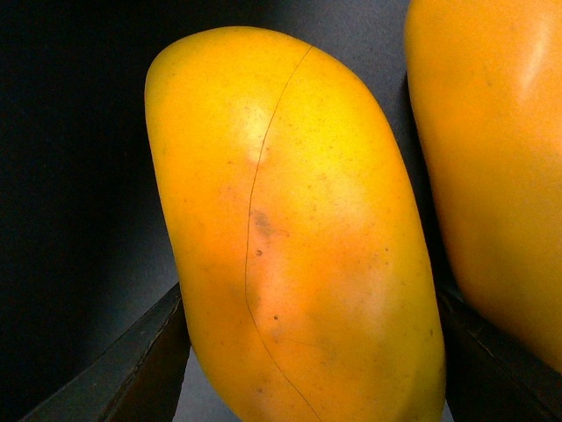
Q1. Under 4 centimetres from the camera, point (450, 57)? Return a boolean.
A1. False

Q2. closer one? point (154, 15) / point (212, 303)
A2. Point (212, 303)

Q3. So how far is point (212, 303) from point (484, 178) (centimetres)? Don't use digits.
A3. Six centimetres

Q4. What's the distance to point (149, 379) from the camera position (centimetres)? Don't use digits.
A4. Seven centimetres

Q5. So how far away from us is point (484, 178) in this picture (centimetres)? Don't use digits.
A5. Seven centimetres

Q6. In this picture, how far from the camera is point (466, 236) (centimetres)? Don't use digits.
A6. Eight centimetres

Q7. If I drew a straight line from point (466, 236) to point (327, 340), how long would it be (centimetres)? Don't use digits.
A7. Four centimetres

